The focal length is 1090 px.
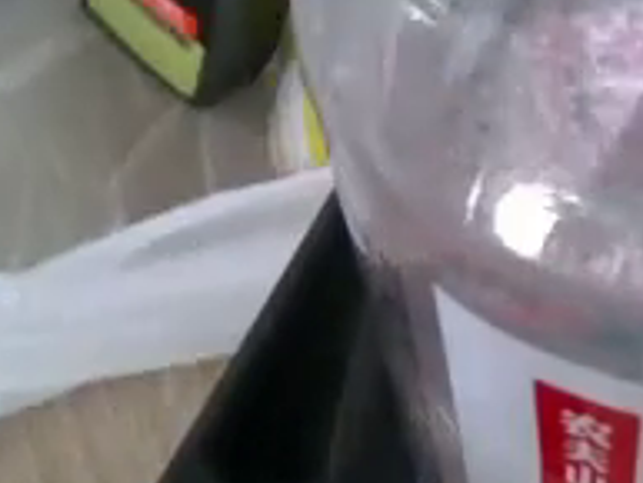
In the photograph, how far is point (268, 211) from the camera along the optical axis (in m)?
0.32

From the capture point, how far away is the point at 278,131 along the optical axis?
0.38 m

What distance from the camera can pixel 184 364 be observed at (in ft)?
1.16

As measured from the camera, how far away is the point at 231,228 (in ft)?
1.05

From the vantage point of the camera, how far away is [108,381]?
13.91 inches
